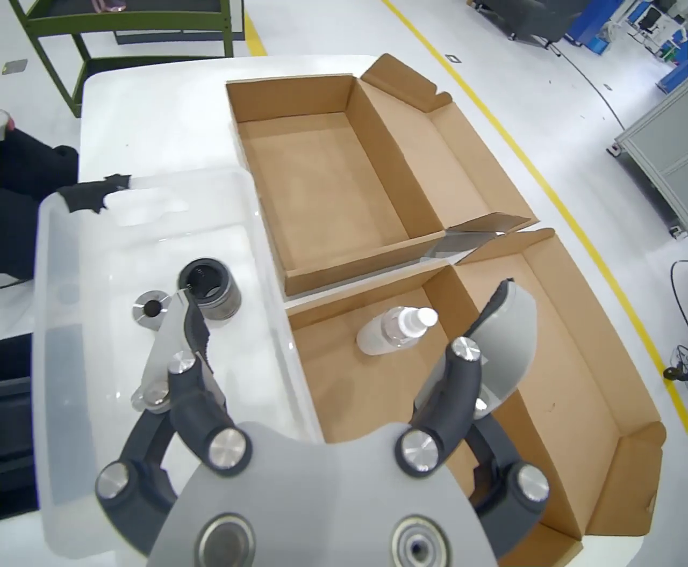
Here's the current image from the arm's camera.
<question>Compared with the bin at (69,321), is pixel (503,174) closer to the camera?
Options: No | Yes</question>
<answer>No</answer>
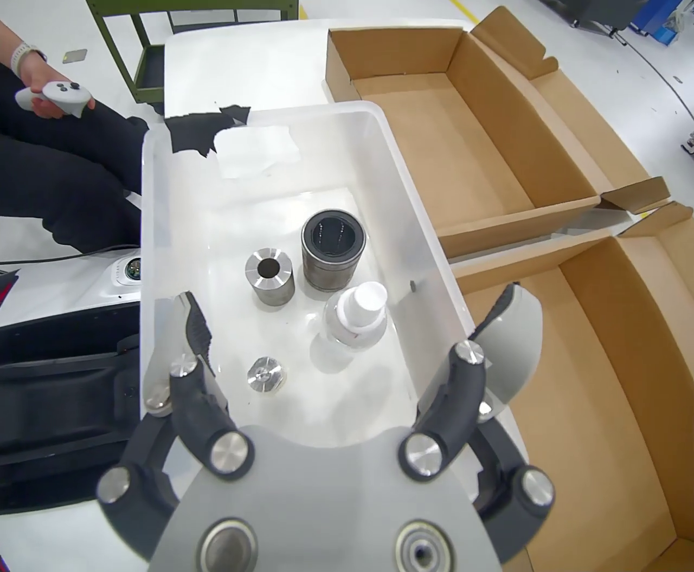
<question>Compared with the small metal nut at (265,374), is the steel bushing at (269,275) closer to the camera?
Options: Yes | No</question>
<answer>No</answer>
